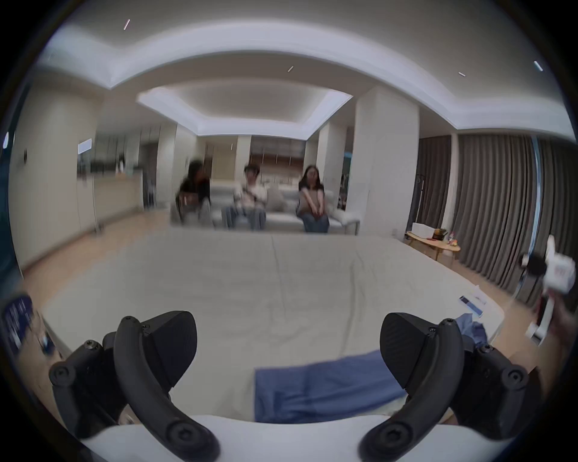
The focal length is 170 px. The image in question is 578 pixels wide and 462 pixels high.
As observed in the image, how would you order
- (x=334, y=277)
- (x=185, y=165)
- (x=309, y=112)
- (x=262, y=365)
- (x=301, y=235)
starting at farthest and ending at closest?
(x=185, y=165) → (x=309, y=112) → (x=301, y=235) → (x=334, y=277) → (x=262, y=365)

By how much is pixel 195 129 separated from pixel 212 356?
19.368 feet

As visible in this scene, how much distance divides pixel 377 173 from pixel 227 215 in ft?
6.298

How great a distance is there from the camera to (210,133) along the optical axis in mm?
4711

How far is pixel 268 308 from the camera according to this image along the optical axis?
493mm

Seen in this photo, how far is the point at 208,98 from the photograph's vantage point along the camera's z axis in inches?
105.96

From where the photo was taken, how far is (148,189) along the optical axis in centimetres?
397.7

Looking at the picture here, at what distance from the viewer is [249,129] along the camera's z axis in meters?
4.751

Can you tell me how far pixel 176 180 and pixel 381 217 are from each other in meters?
4.996

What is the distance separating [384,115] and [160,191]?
221.10 inches

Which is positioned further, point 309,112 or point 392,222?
point 309,112

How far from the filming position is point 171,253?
75.9 centimetres

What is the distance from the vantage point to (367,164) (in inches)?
80.24

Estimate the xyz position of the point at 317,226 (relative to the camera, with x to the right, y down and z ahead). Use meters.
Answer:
(0.341, -0.063, 2.044)

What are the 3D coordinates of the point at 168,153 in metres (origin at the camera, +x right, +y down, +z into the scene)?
(-3.449, -2.238, 3.775)

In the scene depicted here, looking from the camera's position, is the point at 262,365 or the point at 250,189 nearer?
the point at 262,365

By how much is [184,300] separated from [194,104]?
449.0 centimetres

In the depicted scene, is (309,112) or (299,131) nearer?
(309,112)

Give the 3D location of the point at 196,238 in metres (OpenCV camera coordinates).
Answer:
(-0.614, 0.041, 1.024)

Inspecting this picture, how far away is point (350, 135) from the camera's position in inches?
143.39

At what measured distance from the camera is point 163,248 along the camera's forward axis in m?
0.804

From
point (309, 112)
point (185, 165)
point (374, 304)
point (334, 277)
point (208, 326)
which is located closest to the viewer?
point (208, 326)

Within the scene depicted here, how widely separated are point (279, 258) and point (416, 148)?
2460 millimetres
